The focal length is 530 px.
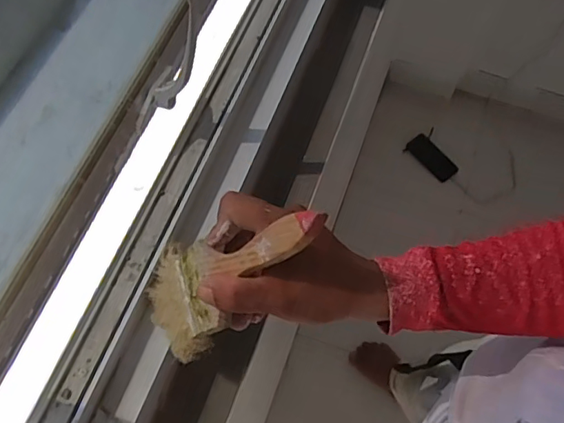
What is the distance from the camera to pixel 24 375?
136.8cm

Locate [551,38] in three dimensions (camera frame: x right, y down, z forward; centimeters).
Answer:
(72.7, -46.4, 140.8)

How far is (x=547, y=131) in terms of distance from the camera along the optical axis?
1591 millimetres

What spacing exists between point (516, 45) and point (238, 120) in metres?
1.25

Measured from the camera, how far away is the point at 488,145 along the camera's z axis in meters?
1.61

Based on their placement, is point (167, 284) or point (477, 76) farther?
point (477, 76)

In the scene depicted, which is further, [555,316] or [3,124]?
[3,124]

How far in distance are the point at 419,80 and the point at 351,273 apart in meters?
1.41

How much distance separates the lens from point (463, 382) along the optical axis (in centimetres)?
44.5

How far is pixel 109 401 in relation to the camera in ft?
1.33

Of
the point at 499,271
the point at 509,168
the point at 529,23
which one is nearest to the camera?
the point at 499,271

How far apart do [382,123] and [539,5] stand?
0.51 metres

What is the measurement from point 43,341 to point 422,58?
1.34 m

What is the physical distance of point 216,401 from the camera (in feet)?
1.46

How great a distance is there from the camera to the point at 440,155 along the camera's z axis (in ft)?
5.24

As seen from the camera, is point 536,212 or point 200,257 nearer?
point 200,257

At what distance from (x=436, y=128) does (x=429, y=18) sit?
33.4cm

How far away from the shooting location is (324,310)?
362 mm

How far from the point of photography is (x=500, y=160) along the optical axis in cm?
158.2

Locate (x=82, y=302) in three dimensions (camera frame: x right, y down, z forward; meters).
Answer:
(-0.550, 0.251, 1.469)

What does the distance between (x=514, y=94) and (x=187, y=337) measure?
4.984 feet

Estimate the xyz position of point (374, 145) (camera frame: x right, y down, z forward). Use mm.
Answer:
(276, -195, 1564)

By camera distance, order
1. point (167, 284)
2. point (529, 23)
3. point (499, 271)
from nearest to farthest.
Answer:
point (499, 271) → point (167, 284) → point (529, 23)
